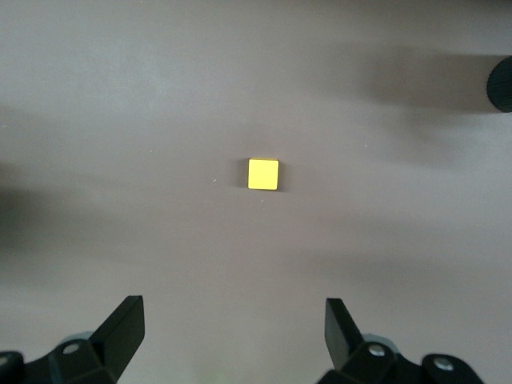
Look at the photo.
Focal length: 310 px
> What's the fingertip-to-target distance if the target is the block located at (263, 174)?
38.3 cm
